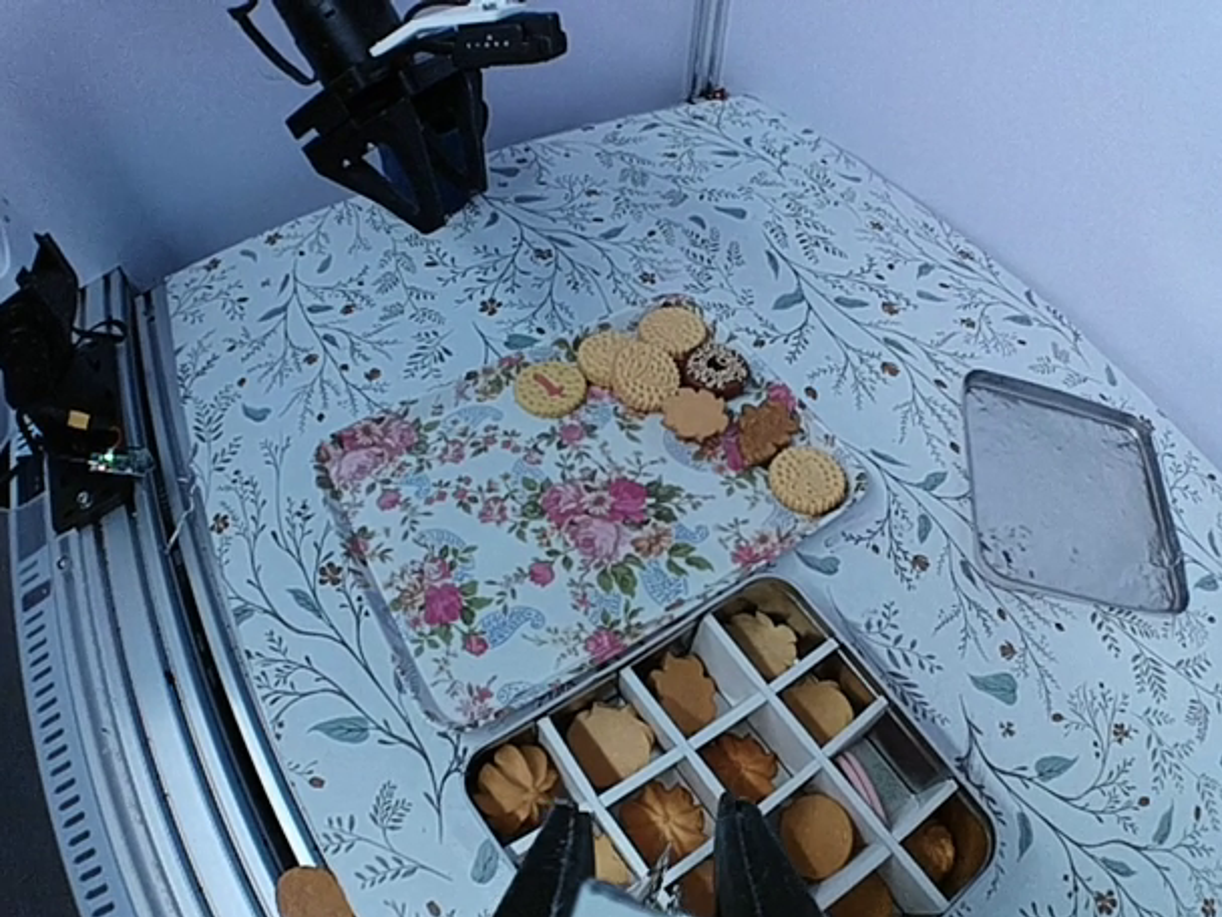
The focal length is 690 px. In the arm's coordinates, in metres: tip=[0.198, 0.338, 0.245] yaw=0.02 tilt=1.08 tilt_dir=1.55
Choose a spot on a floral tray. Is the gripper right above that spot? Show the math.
Floral tray: at (525, 543)
Spot straight below the gripper: (620, 888)
Error right in the image ≈ -0.054 m
Error up in the image ≈ 0.185 m
Image right, in the arm's axes = (cos(yaw), sin(yaw)) = (cos(0.02), sin(0.02)) = (1.000, 0.020)
Image up, in the arm's axes = (-sin(yaw), cos(yaw)) = (-0.020, 1.000)
Move = error right · image right + error up · image up = -0.054 · (1.000, 0.020) + 0.185 · (-0.020, 1.000) = (-0.058, 0.184) m
Goal = tip + move = (0.198, 0.338) + (-0.058, 0.184) = (0.140, 0.522) m
Distance to move = √((-0.058)² + 0.184²) = 0.193 m
Lined up (within 0.02 m)? 0.193 ≥ 0.02, so no
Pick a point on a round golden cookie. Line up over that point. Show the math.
Round golden cookie: at (806, 477)
Spot straight below the gripper: (620, 888)
Error right in the image ≈ 0.112 m
Error up in the image ≈ 0.229 m
Image right, in the arm's axes = (cos(yaw), sin(yaw)) = (cos(0.02), sin(0.02)) = (1.000, 0.020)
Image up, in the arm's axes = (-sin(yaw), cos(yaw)) = (-0.020, 1.000)
Move = error right · image right + error up · image up = 0.112 · (1.000, 0.020) + 0.229 · (-0.020, 1.000) = (0.107, 0.231) m
Goal = tip + move = (0.198, 0.338) + (0.107, 0.231) = (0.305, 0.569) m
Distance to move = √(0.107² + 0.231²) = 0.255 m
Already lined up (within 0.02 m)? 0.255 ≥ 0.02, so no
